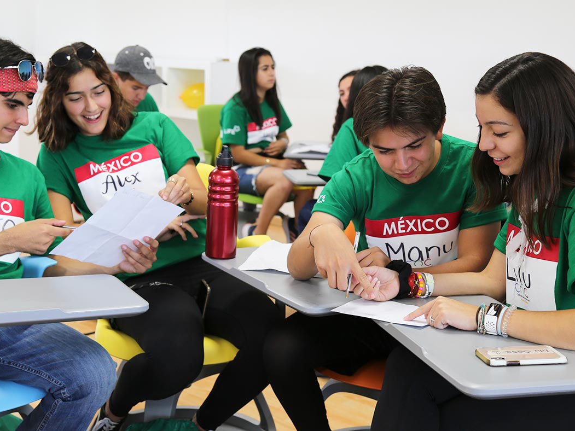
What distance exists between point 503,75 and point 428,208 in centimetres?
45

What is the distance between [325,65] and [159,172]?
3.26m

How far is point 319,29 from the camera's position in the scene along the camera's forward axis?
5.16 metres

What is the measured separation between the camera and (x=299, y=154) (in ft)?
12.2

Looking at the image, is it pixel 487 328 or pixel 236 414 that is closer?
pixel 487 328

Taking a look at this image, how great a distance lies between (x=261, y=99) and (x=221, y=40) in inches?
73.7

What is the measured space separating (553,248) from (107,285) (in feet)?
3.07

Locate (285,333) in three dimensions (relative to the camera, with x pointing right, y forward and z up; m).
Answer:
(0.00, 1.71, -0.30)

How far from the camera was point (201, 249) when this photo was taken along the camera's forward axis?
2135mm

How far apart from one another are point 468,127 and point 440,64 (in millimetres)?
485

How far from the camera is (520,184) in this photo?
4.57ft

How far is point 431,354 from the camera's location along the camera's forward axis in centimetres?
117

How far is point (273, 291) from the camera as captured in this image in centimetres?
152

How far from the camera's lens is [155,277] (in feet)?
6.68

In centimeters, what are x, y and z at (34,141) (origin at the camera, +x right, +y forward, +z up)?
(-194, 515, 57)

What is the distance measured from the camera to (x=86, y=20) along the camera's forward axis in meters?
6.57

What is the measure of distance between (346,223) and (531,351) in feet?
2.29

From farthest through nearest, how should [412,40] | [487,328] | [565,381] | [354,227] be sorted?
[412,40]
[354,227]
[487,328]
[565,381]

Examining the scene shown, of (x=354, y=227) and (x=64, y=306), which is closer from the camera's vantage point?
(x=64, y=306)

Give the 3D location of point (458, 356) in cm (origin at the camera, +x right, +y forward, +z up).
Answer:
(29, 117, -24)

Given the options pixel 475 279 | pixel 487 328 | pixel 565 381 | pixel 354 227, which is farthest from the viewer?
pixel 354 227

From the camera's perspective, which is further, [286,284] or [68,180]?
[68,180]

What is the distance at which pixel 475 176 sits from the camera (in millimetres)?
1595
